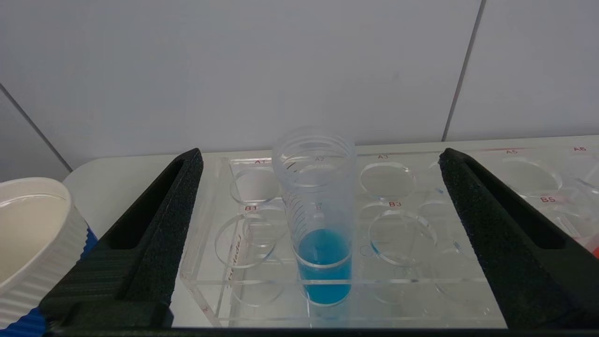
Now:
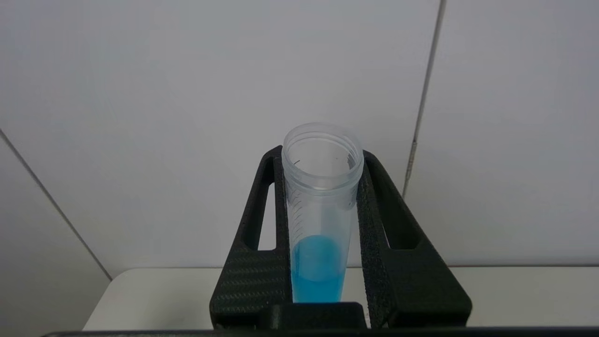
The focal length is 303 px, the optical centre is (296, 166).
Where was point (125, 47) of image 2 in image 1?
out of view
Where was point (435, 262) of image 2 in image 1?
on the gripper
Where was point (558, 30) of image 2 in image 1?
out of view
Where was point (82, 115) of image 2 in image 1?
out of view
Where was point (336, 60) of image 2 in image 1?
out of view
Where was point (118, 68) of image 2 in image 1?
out of view
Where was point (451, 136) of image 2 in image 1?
out of view
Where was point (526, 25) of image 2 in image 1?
out of view
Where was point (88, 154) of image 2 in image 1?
out of view
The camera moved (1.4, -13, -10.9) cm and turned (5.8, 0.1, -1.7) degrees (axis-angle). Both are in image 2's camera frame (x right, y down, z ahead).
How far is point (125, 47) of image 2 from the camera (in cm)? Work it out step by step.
Same point in image 1: out of view, so can't triangulate
Depth by eye ≈ 24.7 cm
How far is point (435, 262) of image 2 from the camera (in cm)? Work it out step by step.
Same point in image 1: it moves with the camera, so can't triangulate
Depth by eye ≈ 7.3 cm
